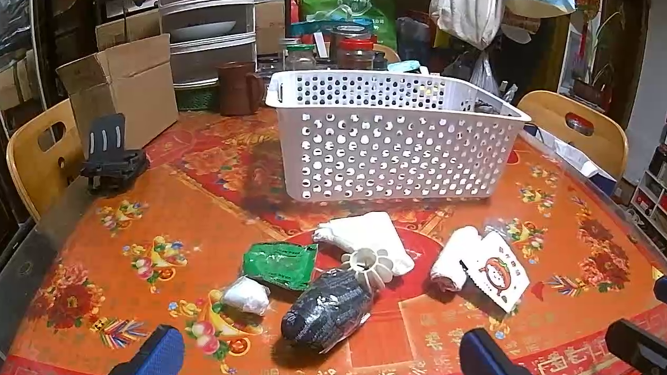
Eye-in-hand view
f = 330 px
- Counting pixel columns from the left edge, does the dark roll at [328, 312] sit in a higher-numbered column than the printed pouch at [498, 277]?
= no
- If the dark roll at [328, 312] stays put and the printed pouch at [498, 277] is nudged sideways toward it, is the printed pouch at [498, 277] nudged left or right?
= left
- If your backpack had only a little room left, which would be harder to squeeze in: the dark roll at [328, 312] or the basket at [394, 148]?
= the basket
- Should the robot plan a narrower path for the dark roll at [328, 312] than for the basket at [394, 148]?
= yes
